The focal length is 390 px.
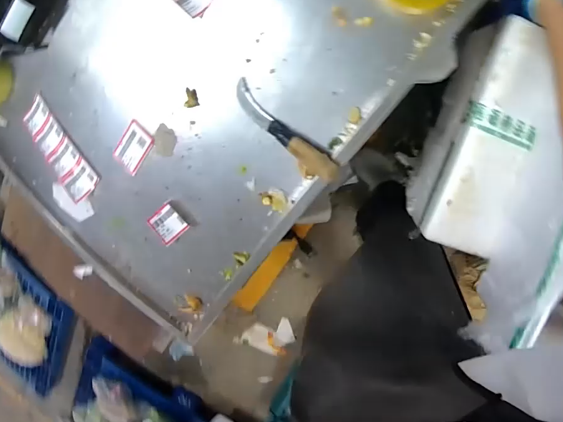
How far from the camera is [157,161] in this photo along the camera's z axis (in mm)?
557

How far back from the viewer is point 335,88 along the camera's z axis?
0.479 metres

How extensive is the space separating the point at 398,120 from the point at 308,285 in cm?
71.9

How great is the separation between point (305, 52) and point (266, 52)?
5.2 centimetres

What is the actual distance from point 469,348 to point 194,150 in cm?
48.0

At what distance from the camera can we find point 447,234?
0.650m

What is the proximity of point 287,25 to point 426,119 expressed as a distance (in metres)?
0.829

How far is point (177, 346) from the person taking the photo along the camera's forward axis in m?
1.670

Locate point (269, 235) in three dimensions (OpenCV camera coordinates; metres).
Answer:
(-0.017, 0.035, 0.552)

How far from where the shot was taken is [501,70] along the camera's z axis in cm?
53.8

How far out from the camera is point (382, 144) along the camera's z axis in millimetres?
1233

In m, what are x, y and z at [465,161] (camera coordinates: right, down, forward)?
(0.318, -0.082, 0.608)

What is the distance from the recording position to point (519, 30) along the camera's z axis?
49.6 cm

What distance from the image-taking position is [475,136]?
592 mm

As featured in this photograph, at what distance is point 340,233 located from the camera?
1.423 metres

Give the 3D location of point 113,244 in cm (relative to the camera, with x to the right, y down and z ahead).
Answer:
(-29.7, 6.5, 62.7)
